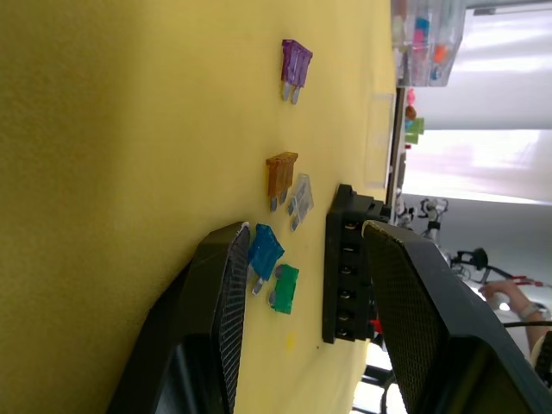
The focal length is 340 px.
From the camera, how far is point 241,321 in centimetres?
8.6

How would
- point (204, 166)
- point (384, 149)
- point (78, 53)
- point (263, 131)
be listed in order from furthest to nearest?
1. point (384, 149)
2. point (263, 131)
3. point (204, 166)
4. point (78, 53)

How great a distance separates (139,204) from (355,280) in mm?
173

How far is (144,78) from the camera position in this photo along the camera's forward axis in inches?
2.54

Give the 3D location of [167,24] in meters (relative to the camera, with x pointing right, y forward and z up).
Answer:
(-0.021, 0.068, 0.036)

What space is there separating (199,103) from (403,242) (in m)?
0.056

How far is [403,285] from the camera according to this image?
70 millimetres

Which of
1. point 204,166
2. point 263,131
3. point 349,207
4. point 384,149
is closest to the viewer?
point 204,166

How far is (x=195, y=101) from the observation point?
7.9cm

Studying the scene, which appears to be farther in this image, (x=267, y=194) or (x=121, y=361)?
(x=267, y=194)

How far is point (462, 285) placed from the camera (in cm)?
6.3

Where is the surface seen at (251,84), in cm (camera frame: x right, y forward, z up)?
(-0.7, 10.3, 3.5)

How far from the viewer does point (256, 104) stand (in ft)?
0.351

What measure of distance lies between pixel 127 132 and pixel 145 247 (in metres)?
0.023

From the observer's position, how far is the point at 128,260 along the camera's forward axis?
65mm

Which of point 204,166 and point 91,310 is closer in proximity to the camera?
point 91,310

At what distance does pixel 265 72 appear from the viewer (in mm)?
111

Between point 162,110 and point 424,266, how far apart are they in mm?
61

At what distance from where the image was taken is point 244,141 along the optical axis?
102 millimetres

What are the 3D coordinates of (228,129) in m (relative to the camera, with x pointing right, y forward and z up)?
(-0.012, 0.093, 0.020)

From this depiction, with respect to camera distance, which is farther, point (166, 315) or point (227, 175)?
point (227, 175)

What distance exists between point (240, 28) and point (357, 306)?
0.182 m
